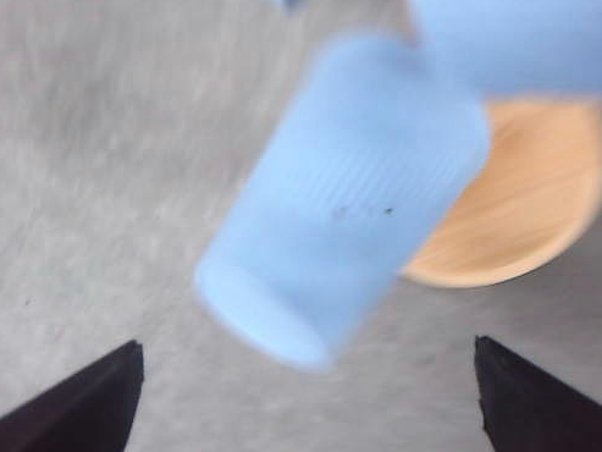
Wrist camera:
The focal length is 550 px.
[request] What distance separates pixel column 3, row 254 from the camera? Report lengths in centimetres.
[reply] 44.1
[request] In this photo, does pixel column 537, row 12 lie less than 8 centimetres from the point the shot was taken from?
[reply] No.
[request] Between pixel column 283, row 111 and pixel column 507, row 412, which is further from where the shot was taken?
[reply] pixel column 283, row 111
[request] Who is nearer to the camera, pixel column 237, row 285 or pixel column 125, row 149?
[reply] pixel column 237, row 285
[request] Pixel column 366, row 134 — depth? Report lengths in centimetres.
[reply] 18.4
